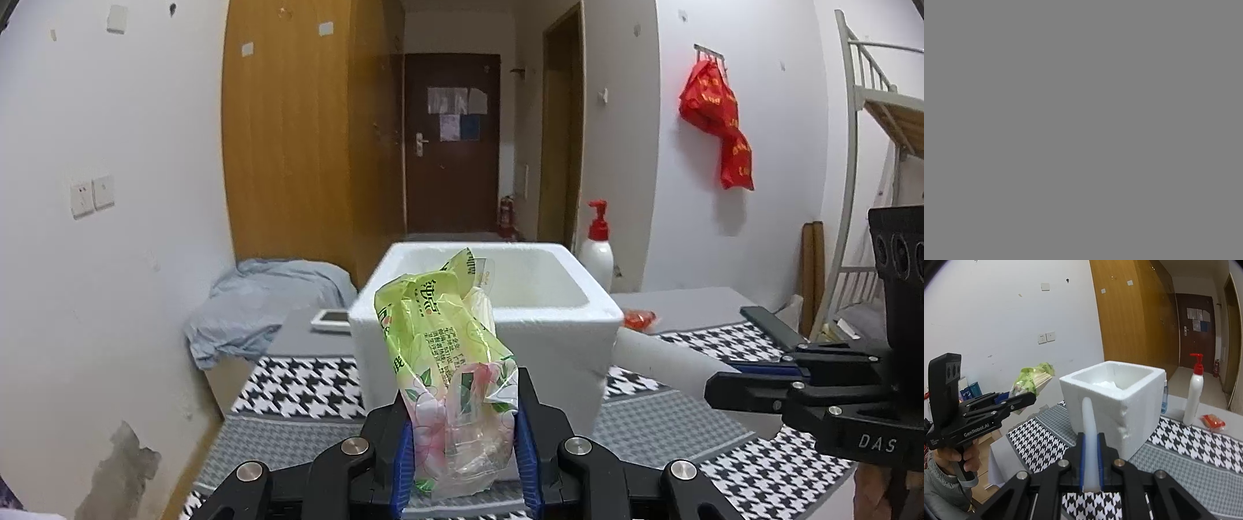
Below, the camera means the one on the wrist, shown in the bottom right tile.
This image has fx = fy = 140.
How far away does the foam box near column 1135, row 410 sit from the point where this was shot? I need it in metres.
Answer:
0.203 m from the camera.
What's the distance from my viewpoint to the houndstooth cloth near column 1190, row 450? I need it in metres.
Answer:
Roughly 0.220 m.
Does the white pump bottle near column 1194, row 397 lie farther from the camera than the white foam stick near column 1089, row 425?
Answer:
Yes.
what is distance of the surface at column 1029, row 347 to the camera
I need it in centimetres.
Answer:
Around 106.0 cm.
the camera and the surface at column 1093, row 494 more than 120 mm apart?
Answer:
Yes.
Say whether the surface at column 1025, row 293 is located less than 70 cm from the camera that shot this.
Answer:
No.
